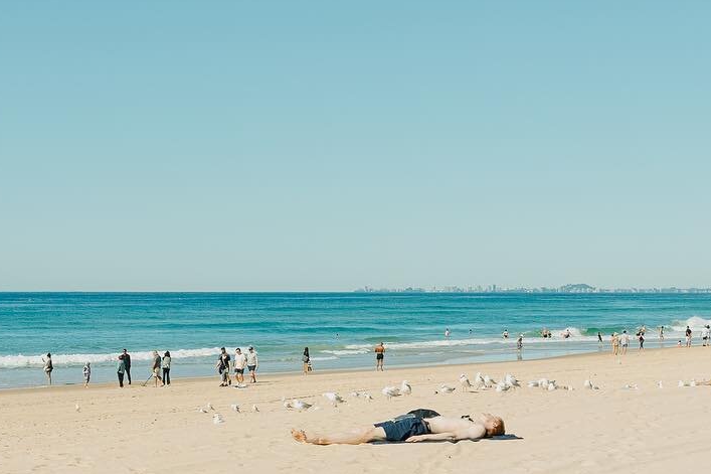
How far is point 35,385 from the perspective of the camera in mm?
36985

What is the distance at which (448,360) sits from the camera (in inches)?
2040

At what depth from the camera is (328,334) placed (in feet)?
253

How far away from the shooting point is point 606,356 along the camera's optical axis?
2085 inches

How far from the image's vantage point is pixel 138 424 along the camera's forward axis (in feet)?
61.7

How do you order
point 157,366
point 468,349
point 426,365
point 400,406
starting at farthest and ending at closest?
1. point 468,349
2. point 426,365
3. point 157,366
4. point 400,406

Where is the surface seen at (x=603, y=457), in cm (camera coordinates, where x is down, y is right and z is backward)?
(267, 301, -1197)

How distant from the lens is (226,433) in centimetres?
1519

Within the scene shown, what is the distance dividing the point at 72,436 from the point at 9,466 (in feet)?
13.4

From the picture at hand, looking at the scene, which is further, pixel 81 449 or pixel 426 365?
pixel 426 365

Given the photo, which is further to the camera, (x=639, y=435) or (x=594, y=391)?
(x=594, y=391)

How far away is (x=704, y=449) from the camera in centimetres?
1238

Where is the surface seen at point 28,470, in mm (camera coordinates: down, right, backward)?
(2767, -3848, -12126)

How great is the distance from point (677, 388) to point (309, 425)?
8.68 meters

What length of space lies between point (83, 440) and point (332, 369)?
28345 mm

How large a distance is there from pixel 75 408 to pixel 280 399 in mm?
5638

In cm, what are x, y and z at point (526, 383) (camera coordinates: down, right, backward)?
(318, 369, -2150)

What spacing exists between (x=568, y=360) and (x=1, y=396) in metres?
28.2

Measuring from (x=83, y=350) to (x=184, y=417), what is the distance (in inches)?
1624

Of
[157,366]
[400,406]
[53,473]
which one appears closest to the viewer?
[53,473]

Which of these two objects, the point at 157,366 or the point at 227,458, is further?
the point at 157,366

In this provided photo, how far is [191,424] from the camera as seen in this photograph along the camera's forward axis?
17.6 m

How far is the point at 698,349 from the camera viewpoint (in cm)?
5725
